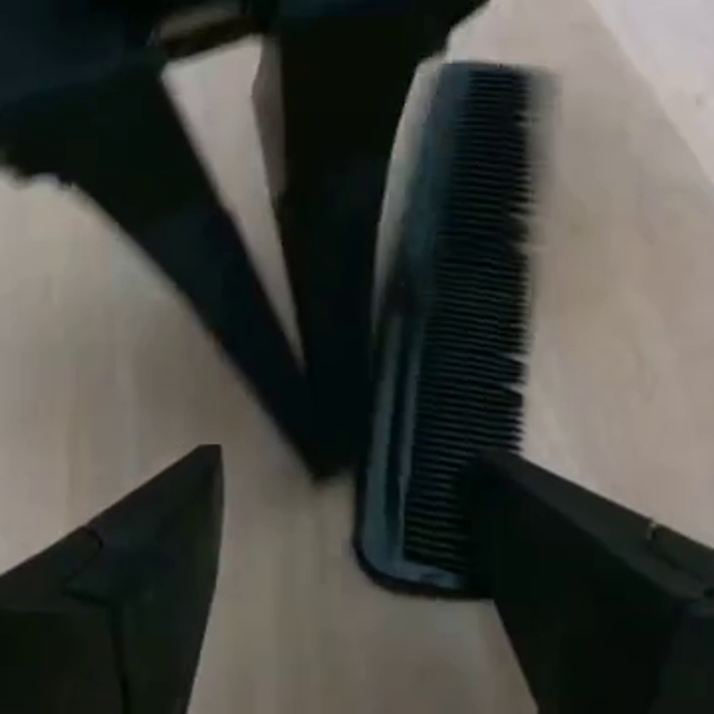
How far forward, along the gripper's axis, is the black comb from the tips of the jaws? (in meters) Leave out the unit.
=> 0.019
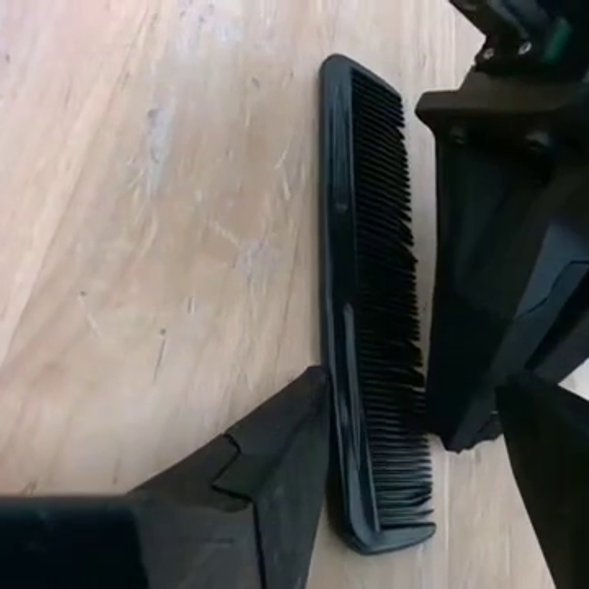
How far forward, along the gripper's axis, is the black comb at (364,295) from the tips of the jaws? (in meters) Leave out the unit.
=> 0.016
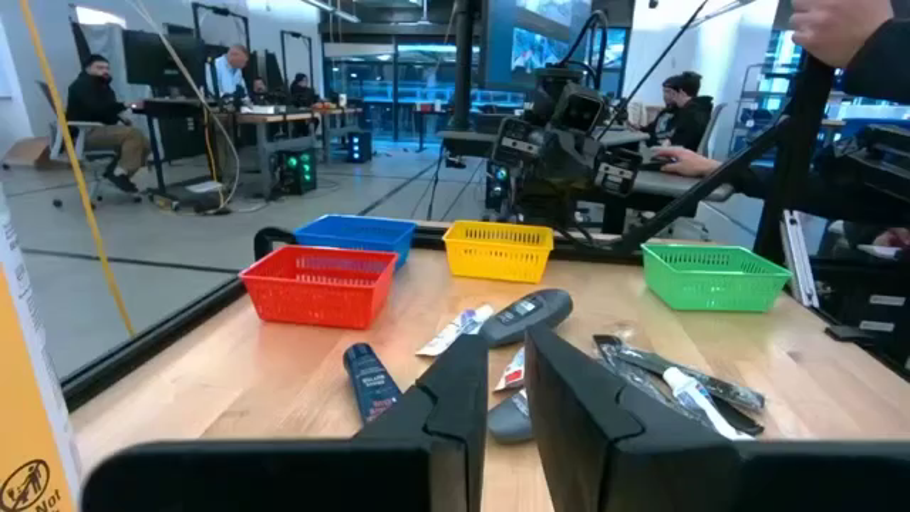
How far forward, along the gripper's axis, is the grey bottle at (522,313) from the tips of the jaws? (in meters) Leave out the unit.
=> 0.348
